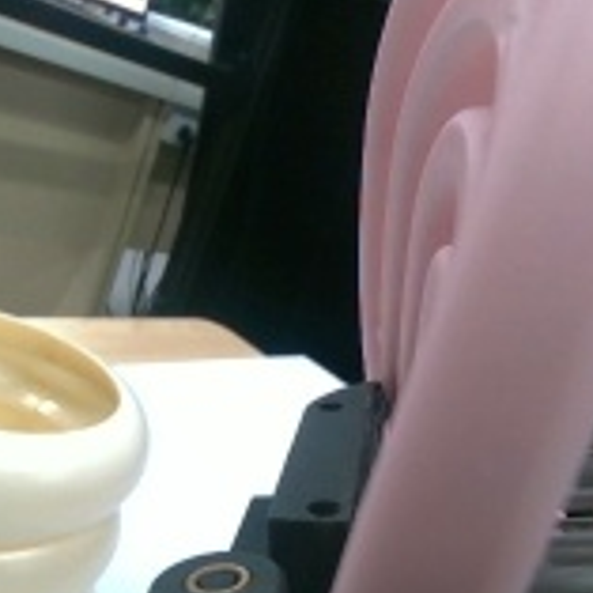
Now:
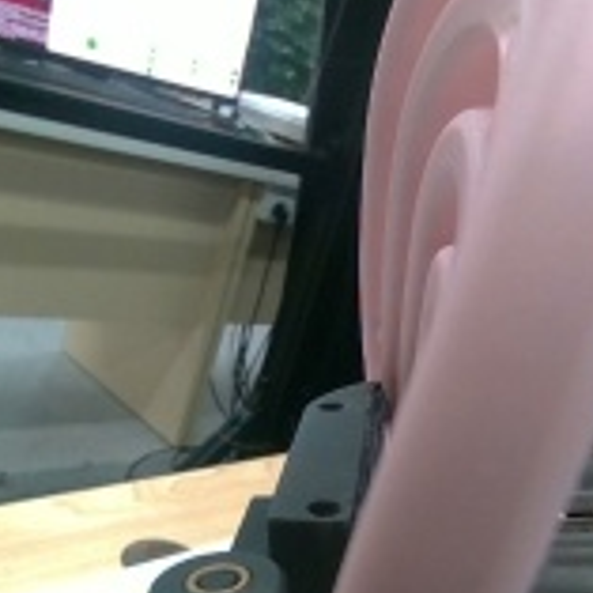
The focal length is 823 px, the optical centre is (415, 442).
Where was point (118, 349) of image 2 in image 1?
[10, 270]
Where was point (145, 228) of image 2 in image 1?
[39, 137]
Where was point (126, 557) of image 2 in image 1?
out of view
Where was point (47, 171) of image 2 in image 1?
out of view
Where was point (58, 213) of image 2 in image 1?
out of view
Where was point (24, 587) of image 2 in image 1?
out of view
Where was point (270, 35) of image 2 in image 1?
out of view
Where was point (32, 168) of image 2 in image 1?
out of view
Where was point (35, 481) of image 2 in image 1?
out of view
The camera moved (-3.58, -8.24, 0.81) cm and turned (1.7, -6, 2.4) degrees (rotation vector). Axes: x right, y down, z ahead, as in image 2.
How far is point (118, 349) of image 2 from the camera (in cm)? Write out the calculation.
In image 1: (10, 270)
Lens distortion: small
Corrected for the turn = (10, 270) rotated by (-1.7, 6, -2.4) degrees = (108, 317)
Shift in y = 317 - 349 = -32 px
Pixels from centre = 317 - 442 = -125 px
Depth = (focal length * move down - pixels from centre * move ahead) / shift = (823 * (-8.24) - (-125) * 0.81) / (-32) = (-6781.52 - (-101.25)) / (-32) = -6680.27 / (-32) = 208.8 cm
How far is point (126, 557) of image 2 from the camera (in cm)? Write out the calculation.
In image 1: out of view, so can't triangulate
Estimated depth ~ 47.9 cm
